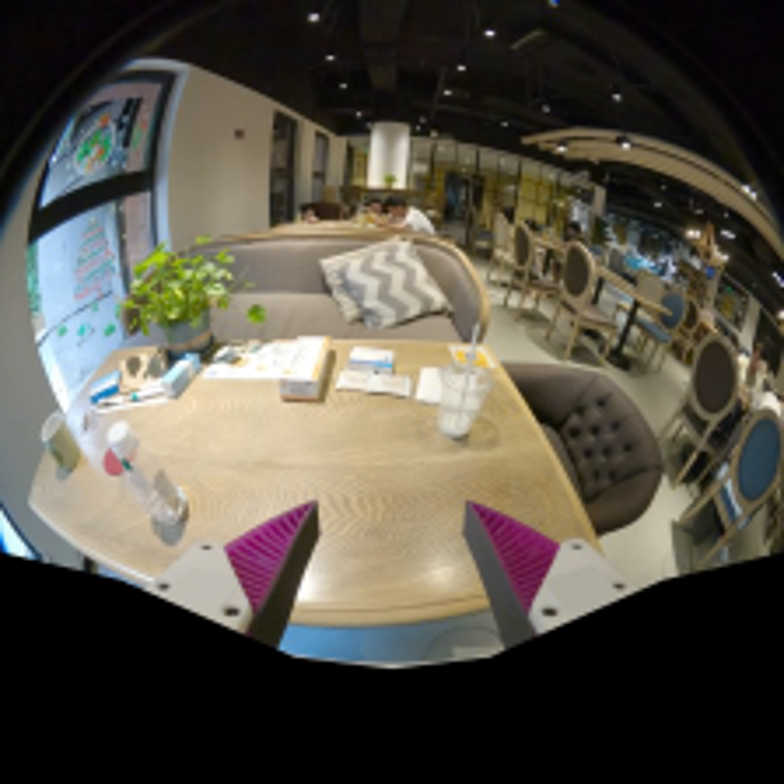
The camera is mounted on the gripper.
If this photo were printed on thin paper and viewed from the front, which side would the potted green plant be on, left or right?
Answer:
left
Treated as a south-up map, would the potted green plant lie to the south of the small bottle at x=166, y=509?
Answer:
yes
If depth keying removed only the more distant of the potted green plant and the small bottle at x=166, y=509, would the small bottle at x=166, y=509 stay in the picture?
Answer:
yes
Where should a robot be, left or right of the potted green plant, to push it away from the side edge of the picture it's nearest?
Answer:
left
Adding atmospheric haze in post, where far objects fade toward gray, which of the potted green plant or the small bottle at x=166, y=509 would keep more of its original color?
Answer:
the small bottle
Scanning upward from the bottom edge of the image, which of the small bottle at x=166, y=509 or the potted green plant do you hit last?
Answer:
the potted green plant
